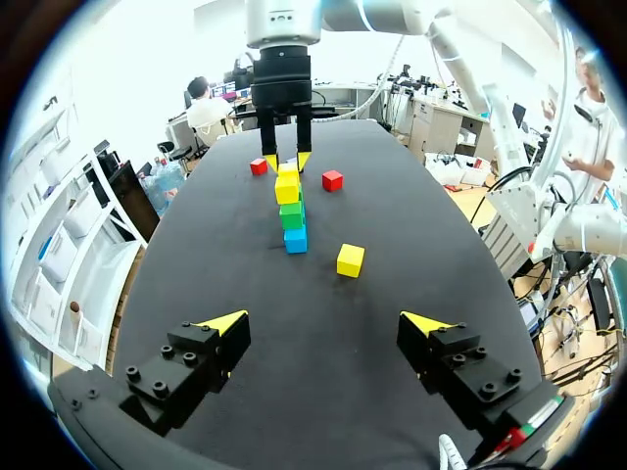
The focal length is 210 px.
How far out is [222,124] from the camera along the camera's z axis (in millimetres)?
1682

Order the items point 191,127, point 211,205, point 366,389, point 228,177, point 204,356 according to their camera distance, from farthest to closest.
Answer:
point 191,127, point 228,177, point 211,205, point 366,389, point 204,356

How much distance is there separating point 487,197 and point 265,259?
66.8 centimetres

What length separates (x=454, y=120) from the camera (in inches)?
60.25

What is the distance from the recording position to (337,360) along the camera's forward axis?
20.8cm

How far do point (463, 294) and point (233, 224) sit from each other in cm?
41.3

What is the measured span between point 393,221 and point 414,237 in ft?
0.16

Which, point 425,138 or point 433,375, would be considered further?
point 425,138

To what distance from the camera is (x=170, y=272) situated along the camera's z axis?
0.29 meters

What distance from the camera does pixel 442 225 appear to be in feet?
1.14

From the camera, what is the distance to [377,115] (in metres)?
2.57

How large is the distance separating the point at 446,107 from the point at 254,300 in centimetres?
224.1

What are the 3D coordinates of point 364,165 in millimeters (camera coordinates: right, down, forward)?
(107, -188, 495)

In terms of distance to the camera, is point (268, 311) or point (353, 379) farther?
point (268, 311)

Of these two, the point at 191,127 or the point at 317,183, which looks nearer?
the point at 317,183

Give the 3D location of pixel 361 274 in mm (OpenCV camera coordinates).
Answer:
(55, 50, 287)

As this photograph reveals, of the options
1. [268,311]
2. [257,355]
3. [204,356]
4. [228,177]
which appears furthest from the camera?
[228,177]

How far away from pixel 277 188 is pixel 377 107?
9.862 ft

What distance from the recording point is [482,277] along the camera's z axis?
0.26m

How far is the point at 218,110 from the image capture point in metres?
1.55

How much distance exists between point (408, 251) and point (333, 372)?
0.21 m

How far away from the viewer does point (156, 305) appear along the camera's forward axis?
0.25 meters

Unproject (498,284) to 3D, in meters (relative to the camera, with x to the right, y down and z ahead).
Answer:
(0.298, 0.076, 0.251)
